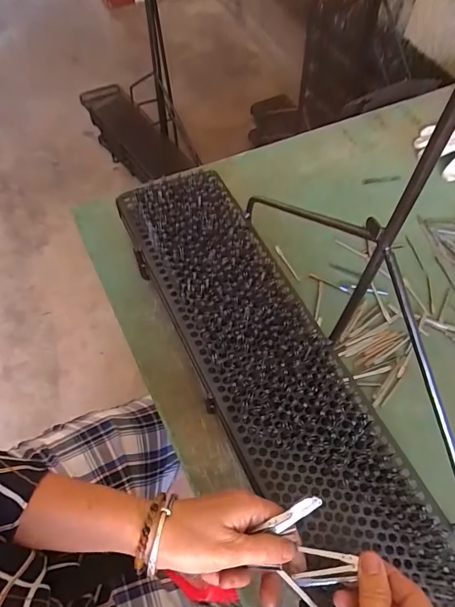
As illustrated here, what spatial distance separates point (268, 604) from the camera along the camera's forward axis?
267 millimetres

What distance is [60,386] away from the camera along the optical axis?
113.7cm

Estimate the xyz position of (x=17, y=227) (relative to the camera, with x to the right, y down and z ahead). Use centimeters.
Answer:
(-81.0, -27.9, 159.7)

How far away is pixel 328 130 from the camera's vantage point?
0.72 meters

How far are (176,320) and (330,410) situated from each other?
0.646ft

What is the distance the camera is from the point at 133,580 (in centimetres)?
38.2

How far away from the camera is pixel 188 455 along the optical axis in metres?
0.42

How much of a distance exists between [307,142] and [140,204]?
1.098ft

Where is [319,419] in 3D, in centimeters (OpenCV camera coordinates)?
(9.2, 11.7, 36.8)

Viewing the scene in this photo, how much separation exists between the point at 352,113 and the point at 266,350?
1.875 feet

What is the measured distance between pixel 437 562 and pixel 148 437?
37.0cm

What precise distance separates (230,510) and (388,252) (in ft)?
0.75

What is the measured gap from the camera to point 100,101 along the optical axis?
5.190 feet

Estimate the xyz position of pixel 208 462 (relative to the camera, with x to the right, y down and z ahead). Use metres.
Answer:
(-0.021, 0.179, 0.412)

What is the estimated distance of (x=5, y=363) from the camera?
1.19 metres

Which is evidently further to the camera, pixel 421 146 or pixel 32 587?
pixel 421 146

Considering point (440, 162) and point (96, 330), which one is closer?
point (440, 162)

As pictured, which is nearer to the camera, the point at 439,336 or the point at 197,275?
the point at 197,275

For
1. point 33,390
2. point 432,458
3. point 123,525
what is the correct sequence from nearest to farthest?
1. point 123,525
2. point 432,458
3. point 33,390

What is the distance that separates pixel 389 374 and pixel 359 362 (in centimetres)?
4.0

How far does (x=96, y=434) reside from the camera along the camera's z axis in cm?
49.0

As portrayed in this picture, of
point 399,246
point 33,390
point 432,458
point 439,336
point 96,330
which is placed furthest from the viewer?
point 96,330

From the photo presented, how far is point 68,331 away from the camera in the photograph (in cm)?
122.4
